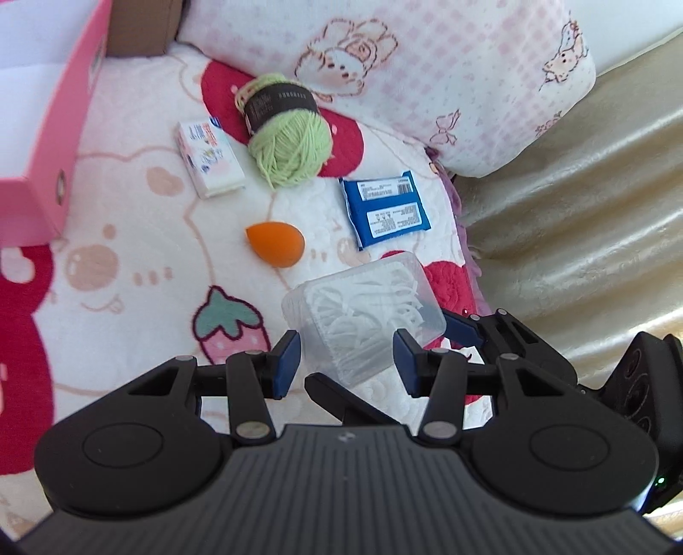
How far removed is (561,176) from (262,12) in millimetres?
687

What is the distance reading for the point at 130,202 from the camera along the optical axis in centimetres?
21.9

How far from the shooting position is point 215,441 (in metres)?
0.054

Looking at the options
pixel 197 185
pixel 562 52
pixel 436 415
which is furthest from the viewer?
pixel 562 52

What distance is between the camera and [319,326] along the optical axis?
0.148 m

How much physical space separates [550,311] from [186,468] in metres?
0.741

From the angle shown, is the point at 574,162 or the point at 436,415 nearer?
the point at 436,415

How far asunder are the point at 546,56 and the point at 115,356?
62.5 cm

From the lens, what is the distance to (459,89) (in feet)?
1.301

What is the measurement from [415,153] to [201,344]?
41.8cm

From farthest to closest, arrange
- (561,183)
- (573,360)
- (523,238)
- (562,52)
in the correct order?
(523,238)
(561,183)
(573,360)
(562,52)

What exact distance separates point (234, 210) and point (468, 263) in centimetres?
36.3

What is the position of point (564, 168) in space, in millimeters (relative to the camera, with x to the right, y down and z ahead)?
(506, -217, 583)

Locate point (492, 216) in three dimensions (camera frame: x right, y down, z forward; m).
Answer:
(0.384, -0.122, 0.759)

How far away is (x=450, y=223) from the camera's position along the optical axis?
18.69 inches

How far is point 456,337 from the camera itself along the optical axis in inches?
7.85

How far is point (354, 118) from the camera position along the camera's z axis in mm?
413

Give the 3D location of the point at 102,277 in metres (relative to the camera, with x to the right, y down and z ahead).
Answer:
(-0.187, 0.011, 0.194)

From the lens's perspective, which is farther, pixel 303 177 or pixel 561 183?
pixel 561 183

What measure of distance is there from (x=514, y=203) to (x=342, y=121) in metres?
0.523

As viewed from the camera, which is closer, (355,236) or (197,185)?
(197,185)

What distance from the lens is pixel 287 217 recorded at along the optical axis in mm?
311

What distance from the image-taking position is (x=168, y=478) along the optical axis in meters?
0.042
